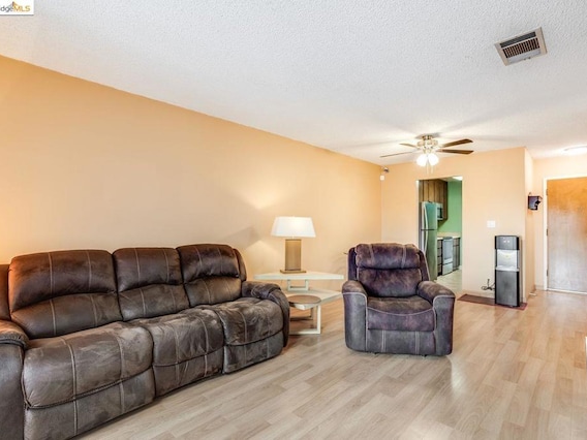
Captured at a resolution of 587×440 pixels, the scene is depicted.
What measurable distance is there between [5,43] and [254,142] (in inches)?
95.0

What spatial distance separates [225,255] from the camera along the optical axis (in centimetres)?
327

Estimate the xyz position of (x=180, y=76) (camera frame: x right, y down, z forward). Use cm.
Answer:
(-96, -122, 267)

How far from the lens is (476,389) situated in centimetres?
231

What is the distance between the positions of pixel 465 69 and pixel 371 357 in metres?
2.58

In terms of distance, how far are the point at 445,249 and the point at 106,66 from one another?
7200 mm

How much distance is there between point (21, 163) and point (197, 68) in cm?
156

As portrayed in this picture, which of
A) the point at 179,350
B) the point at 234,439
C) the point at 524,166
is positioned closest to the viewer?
the point at 234,439

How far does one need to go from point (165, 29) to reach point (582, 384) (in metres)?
3.90

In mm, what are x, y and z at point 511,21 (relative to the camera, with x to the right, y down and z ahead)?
(1314, -1202, 1881)

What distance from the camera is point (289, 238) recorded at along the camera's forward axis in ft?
14.0

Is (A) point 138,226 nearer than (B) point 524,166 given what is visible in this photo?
Yes

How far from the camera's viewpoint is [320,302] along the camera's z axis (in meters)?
3.43

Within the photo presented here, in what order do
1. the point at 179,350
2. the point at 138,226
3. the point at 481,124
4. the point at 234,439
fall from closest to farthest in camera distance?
the point at 234,439, the point at 179,350, the point at 138,226, the point at 481,124

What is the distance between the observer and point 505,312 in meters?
4.31

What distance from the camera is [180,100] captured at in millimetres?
3191

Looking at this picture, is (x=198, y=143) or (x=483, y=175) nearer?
(x=198, y=143)

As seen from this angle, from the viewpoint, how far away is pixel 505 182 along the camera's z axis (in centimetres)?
497

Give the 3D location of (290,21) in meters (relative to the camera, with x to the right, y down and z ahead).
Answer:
(-0.02, -1.22, 1.93)

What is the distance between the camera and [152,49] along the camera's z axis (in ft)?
7.38

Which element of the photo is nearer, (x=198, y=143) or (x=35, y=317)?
(x=35, y=317)

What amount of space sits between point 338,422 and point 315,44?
8.16ft

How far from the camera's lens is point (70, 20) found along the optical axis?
76.4 inches
